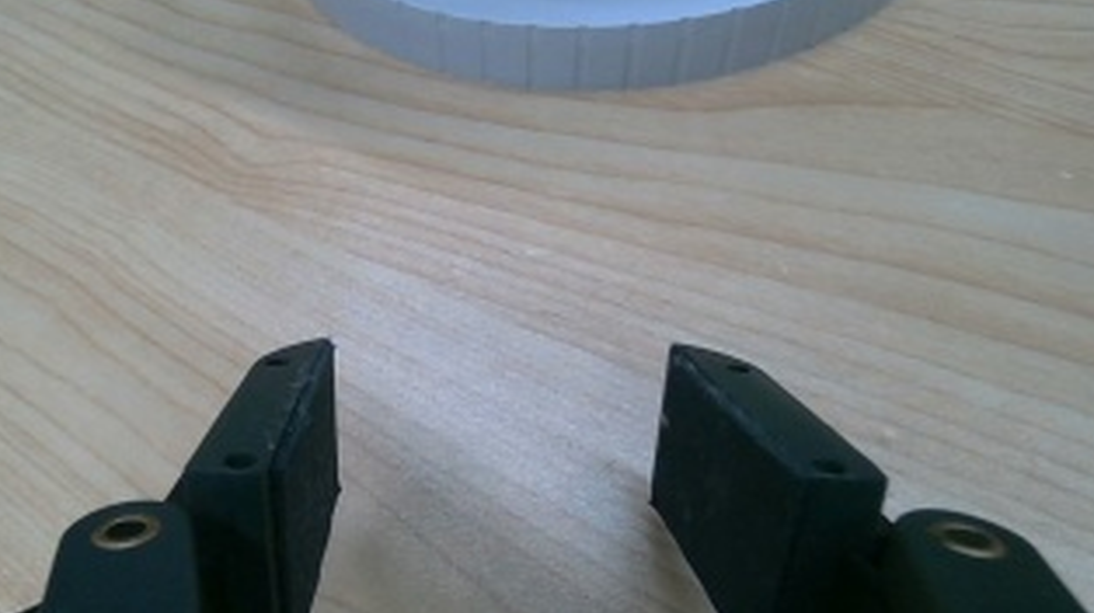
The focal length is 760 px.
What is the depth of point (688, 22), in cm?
14.8
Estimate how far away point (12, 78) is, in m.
0.187
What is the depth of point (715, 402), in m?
0.081
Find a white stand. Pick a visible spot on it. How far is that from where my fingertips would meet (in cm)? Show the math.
Where the fingertips would meet: at (497, 419), depth ≈ 11.2 cm
White stand: at (527, 22), depth ≈ 15.2 cm
Ahead = object depth - fingertip depth = 15.2 - 11.2 = 4.0 cm
Right of the fingertips ≈ 0.9 cm
Down from the fingertips ≈ -7.8 cm
Distance = √(ahead² + right² + down²) = √(4.0² + 0.9² + (-7.8)²) = 8.8 cm
